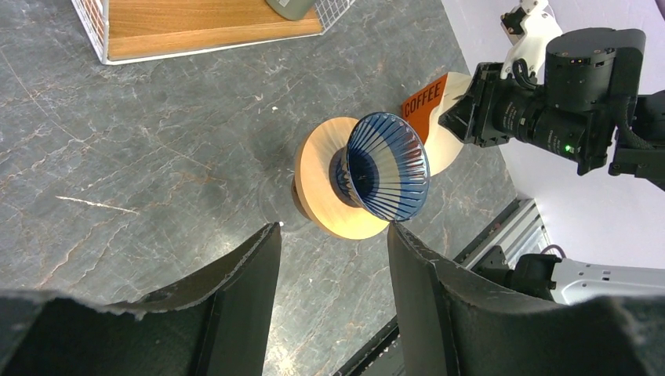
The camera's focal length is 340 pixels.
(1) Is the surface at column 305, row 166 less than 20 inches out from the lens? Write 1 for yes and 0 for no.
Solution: 1
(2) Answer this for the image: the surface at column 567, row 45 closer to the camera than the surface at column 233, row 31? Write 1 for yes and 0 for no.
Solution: 1
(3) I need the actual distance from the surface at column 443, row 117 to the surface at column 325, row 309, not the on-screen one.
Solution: 12.4 inches.
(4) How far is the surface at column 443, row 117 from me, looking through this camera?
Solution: 19.0 inches.
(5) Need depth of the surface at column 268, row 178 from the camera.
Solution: 17.2 inches.
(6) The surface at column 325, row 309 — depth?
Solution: 17.8 inches.
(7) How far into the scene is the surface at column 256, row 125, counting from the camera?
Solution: 17.2 inches.
